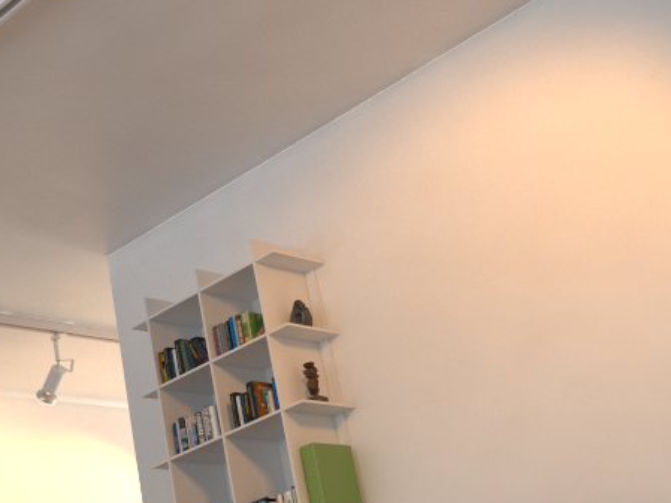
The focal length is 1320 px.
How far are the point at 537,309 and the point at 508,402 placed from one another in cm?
25

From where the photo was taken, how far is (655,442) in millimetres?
3194

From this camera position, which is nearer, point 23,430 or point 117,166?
point 117,166

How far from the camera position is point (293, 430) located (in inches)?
145

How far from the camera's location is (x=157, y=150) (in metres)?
4.00

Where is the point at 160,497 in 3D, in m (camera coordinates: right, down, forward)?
(-0.57, 0.80, 4.28)

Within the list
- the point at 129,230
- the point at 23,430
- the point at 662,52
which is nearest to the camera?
the point at 662,52

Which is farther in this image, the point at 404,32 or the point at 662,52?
the point at 404,32

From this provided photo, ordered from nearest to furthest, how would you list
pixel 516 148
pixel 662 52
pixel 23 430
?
pixel 662 52, pixel 516 148, pixel 23 430

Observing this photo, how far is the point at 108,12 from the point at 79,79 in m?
0.32

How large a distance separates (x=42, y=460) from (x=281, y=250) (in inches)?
92.3

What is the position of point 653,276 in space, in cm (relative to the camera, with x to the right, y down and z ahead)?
(78, 6, 327)

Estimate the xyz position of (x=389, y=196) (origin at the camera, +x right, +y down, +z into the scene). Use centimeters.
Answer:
(16, -16, 386)

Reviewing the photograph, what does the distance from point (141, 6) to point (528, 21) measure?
3.52ft

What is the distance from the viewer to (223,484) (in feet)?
13.4

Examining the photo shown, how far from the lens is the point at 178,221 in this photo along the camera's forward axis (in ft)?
14.6

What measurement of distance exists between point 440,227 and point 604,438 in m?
0.78

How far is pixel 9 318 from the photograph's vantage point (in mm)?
4975

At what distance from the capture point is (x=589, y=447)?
3.31 m

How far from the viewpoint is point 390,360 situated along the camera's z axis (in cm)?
376

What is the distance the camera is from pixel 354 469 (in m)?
3.74

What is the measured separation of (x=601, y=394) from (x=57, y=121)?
167cm
